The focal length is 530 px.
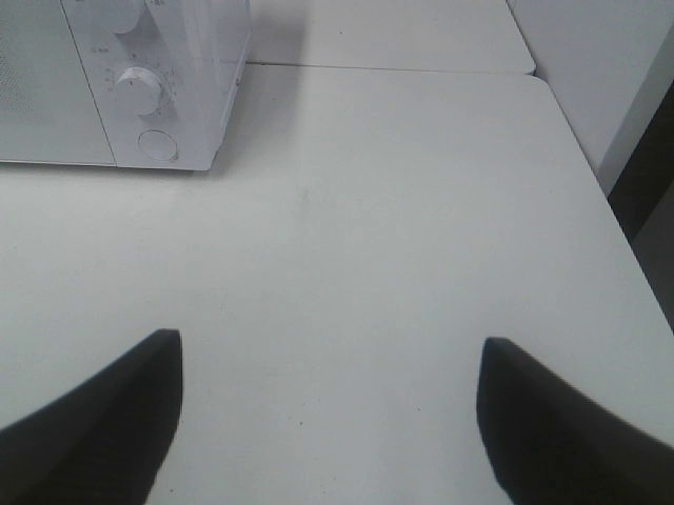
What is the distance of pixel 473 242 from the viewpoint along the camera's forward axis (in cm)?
49.4

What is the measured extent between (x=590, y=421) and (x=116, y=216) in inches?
19.12

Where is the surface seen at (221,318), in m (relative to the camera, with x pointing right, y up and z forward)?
(-0.094, -0.070, 0.428)

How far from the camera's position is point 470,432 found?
1.217 ft

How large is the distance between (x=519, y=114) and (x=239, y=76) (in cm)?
34.0

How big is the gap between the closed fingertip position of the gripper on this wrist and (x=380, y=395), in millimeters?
284

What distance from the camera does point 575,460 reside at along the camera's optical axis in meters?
0.083

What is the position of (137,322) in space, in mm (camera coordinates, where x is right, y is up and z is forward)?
(-160, -72, 424)

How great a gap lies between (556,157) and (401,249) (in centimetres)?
23.0

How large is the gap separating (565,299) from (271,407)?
0.262m

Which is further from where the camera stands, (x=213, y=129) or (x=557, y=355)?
(x=213, y=129)

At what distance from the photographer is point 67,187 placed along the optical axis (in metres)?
0.523

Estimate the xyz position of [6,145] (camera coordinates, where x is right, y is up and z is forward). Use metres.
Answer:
(-0.307, 0.081, 0.495)

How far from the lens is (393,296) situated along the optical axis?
449mm

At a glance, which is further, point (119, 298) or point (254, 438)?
point (119, 298)

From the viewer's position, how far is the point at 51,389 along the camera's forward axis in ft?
1.258

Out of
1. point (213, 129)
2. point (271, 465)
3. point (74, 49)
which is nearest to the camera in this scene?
point (271, 465)

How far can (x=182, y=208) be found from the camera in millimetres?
508

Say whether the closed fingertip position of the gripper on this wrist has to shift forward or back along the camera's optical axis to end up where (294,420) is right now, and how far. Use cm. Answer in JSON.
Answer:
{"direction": "forward", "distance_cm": 25.3}

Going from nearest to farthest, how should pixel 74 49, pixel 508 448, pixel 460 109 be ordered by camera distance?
pixel 508 448, pixel 74 49, pixel 460 109

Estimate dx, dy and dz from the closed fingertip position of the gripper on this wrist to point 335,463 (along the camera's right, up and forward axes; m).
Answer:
(-0.001, -0.123, 0.233)

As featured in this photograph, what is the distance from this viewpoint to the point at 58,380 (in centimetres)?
38.8

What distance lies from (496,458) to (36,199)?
0.519 m

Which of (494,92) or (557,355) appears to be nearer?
(557,355)

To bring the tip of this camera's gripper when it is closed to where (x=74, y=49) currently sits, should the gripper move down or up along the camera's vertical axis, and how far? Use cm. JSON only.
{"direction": "up", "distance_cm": 17.7}

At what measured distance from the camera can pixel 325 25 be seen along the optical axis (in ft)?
2.491

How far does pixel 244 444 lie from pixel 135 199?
0.270 m
